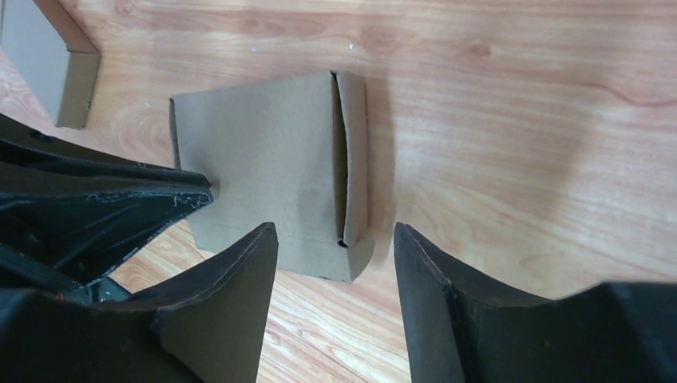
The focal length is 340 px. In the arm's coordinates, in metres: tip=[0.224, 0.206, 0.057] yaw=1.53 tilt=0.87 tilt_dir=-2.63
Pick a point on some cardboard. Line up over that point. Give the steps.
Cardboard: at (53, 53)
Spot straight below the gripper: (344, 220)
Gap right in the picture ≈ -0.295 m
Gap up in the picture ≈ 0.112 m
Picture right, in the arm's axes = (cos(yaw), sin(yaw)) = (cos(1.53), sin(1.53)) = (0.041, 0.999)
Picture up, in the arm's axes = (-sin(yaw), cos(yaw)) = (-0.999, 0.041)
Move = gap right · picture right + gap up · picture up = -0.295 · (0.041, 0.999) + 0.112 · (-0.999, 0.041) = (-0.124, -0.290) m
Target = tip + move = (0.224, 0.206) + (-0.124, -0.290) = (0.100, -0.084) m
Distance to move = √((-0.124)² + (-0.290)²) = 0.315 m
Already lined up (within 0.02 m)? 0.315 ≥ 0.02, so no
